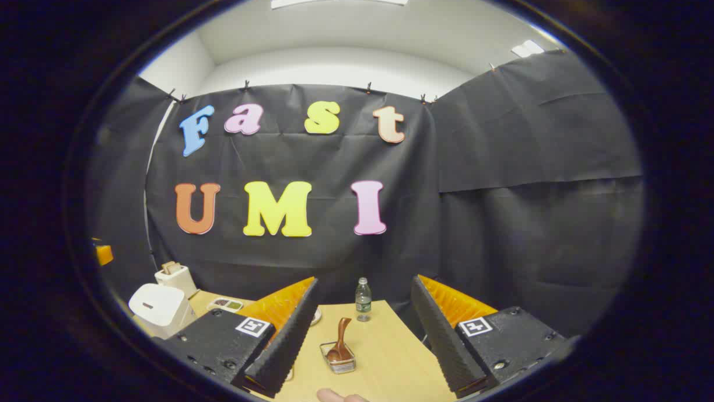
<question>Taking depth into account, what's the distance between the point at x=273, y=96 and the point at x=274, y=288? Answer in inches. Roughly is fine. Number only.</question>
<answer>52</answer>
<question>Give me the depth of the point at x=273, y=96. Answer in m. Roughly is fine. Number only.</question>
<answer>0.97</answer>
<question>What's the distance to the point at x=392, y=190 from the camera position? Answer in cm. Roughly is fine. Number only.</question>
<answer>103</answer>
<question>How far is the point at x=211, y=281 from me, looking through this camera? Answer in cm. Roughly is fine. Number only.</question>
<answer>70</answer>
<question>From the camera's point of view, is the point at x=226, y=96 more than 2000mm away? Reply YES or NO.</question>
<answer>NO</answer>
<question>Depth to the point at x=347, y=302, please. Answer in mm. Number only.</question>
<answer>924</answer>
